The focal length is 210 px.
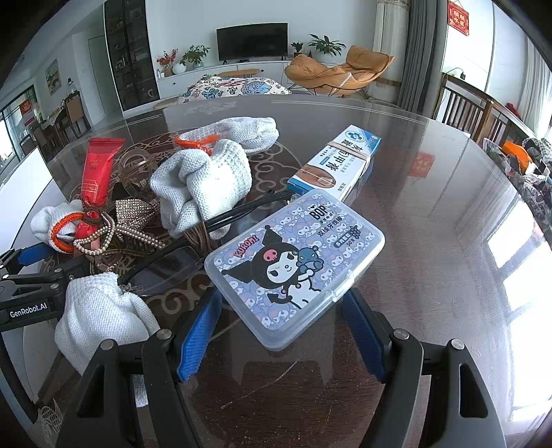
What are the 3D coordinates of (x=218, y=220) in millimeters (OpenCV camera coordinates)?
(-37, -10, 126)

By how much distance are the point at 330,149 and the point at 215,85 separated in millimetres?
704

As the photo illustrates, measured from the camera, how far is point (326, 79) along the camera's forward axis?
1.178m

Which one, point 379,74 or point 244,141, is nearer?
point 244,141

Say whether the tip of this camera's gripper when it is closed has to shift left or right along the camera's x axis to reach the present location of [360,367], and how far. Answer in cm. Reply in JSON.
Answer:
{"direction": "right", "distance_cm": 4.4}

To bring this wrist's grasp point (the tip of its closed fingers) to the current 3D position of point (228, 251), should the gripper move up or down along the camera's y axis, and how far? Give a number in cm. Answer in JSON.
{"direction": "up", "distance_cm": 2.9}

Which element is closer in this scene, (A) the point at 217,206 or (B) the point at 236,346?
(B) the point at 236,346

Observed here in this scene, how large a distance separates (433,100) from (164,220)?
2.435 meters

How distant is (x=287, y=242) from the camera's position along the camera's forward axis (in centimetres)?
10.9

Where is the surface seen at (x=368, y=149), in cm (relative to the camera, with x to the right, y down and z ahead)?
(9.1, -9.0, 19.0)

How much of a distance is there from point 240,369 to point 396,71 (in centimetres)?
275.4

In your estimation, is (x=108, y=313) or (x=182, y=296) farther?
(x=182, y=296)

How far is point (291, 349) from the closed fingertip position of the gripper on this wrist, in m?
0.035

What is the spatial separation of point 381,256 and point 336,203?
54mm

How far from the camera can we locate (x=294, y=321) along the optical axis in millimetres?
86

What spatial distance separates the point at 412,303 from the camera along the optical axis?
0.117 metres

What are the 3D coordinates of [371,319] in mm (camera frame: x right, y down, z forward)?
(40, 36, 82)

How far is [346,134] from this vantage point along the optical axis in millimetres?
203

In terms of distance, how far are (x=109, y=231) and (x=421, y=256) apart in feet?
0.790

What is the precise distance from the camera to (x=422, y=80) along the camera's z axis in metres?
1.322

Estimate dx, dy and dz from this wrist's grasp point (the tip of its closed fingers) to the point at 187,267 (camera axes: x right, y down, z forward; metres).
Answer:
(-0.064, -0.016, 0.007)

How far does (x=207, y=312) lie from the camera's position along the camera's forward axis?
0.092m

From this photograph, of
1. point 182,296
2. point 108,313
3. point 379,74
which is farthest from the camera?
point 379,74

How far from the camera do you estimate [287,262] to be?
0.335 feet

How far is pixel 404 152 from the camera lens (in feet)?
0.790

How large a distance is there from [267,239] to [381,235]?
0.208ft

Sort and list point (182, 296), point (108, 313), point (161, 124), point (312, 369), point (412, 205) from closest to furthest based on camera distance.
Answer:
point (108, 313) < point (312, 369) < point (182, 296) < point (412, 205) < point (161, 124)
